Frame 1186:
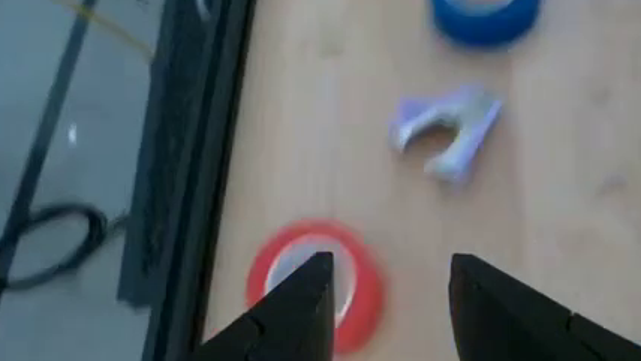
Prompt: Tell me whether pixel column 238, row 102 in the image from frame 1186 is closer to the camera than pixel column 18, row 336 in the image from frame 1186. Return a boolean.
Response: True

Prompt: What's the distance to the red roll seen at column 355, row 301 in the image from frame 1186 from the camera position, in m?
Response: 0.204 m.

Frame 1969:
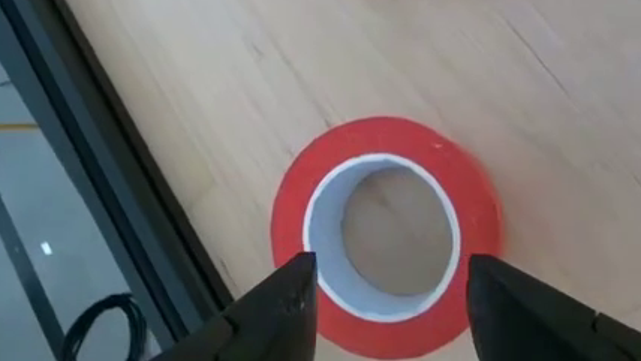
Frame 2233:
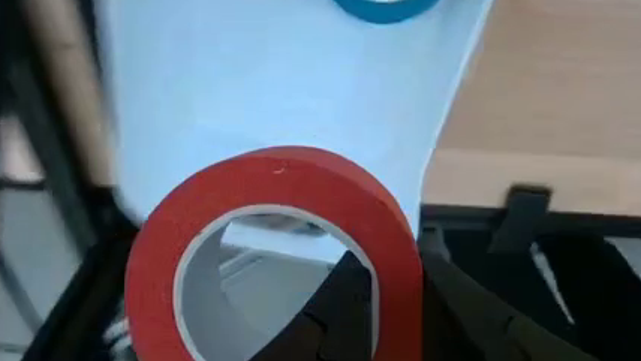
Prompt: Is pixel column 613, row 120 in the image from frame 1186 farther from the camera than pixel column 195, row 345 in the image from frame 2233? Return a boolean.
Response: True

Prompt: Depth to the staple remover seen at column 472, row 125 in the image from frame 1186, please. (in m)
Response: 0.229 m.

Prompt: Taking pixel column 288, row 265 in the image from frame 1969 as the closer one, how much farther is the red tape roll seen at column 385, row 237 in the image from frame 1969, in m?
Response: 0.046 m.

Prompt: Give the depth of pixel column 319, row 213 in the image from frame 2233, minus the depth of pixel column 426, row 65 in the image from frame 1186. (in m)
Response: -0.171 m.

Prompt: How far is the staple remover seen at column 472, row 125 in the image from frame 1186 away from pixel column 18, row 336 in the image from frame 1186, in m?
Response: 1.461 m.

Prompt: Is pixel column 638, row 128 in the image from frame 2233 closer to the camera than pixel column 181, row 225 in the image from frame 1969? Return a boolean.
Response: False

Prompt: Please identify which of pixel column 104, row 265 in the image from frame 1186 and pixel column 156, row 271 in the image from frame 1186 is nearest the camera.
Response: Pixel column 156, row 271 in the image from frame 1186.

